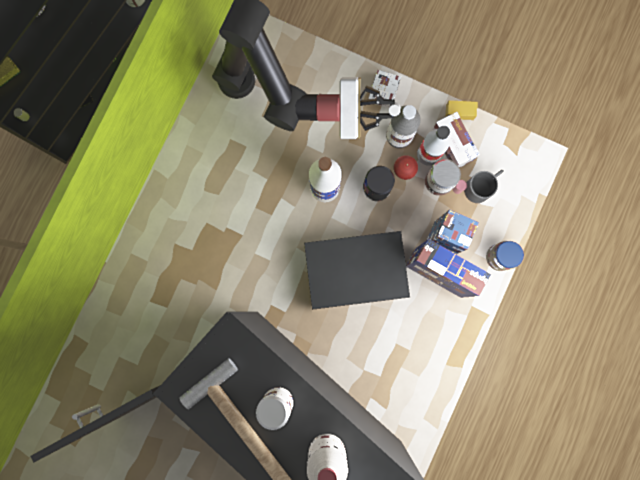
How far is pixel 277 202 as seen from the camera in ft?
5.851

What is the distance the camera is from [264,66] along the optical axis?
140.8cm

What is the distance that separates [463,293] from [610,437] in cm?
120.0

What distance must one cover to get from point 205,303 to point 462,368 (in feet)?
2.238

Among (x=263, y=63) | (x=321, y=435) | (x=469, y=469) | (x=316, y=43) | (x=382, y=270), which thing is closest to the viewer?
(x=321, y=435)

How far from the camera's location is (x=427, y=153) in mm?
1684

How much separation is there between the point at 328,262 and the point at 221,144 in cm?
43.1

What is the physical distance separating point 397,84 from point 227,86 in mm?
444

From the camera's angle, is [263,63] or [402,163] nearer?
[263,63]

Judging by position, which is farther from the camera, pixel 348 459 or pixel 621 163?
pixel 621 163

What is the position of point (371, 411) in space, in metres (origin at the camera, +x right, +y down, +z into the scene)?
(0.131, 0.437, 1.726)

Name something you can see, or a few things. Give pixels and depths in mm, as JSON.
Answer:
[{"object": "bottle", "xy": [434, 146], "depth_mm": 1631}]

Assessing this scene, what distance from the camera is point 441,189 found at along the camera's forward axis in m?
1.693

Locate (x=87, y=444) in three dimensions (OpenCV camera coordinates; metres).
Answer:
(-0.591, 0.519, 1.722)

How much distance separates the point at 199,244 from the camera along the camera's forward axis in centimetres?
177.3

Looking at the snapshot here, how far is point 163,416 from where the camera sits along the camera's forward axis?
68.04 inches

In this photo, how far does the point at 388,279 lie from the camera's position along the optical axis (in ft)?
5.571

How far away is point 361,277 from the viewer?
5.574 feet
